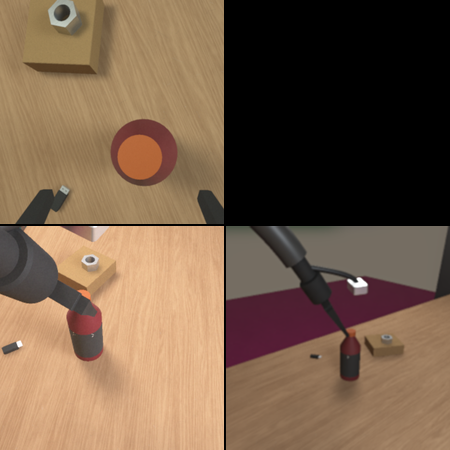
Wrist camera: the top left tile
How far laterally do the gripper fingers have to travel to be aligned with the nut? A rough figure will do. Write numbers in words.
left ten centimetres

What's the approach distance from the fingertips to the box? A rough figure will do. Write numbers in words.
twenty-two centimetres

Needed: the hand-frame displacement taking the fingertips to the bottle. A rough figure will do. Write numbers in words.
right one centimetre, up two centimetres, forward two centimetres

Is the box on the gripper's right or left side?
left

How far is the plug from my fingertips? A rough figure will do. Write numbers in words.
twenty-two centimetres

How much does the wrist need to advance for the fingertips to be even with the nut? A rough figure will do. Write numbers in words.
twenty-three centimetres

